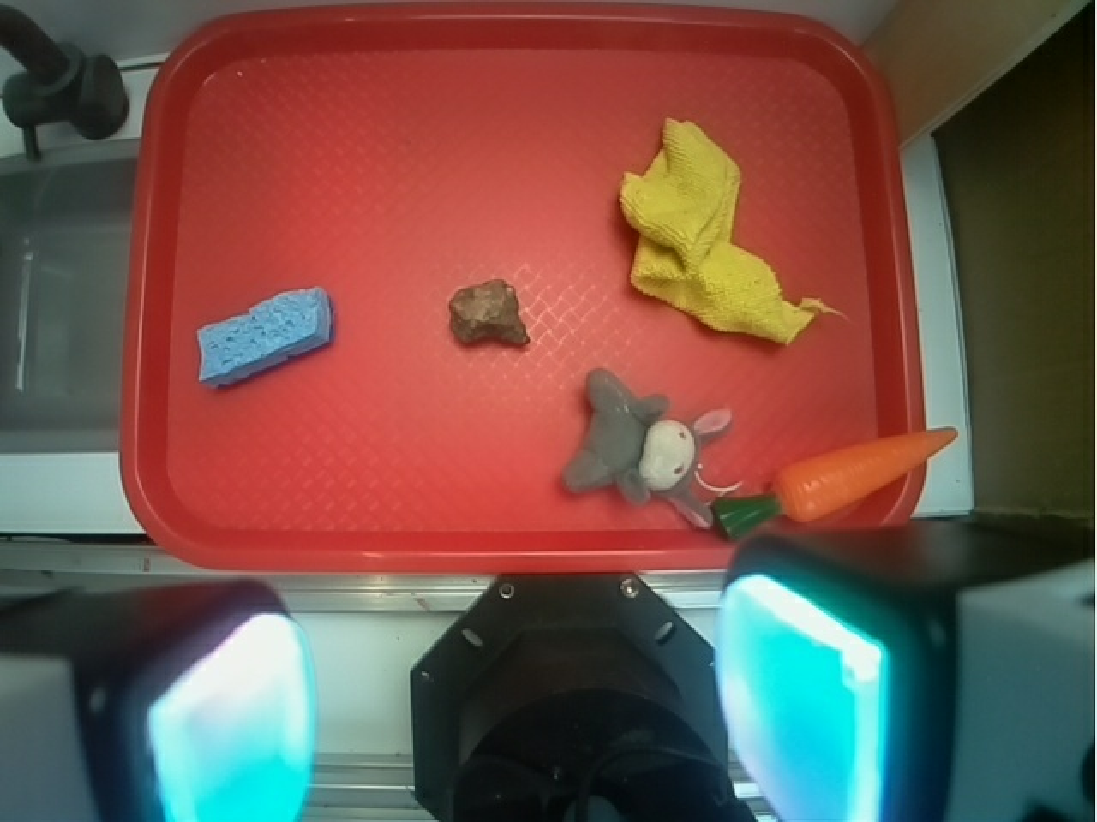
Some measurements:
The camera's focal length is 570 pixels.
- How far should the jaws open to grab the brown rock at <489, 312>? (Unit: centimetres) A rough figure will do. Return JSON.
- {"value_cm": 3}
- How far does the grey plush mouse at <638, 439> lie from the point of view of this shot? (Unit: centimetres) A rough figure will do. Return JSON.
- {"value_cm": 26}
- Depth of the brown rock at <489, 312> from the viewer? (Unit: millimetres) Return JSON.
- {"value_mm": 266}
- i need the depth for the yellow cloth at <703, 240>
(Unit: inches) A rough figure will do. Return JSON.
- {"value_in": 10}
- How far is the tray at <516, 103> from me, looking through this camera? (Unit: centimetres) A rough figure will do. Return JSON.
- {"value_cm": 30}
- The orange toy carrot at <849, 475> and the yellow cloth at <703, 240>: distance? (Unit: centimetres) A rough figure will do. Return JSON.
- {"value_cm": 14}
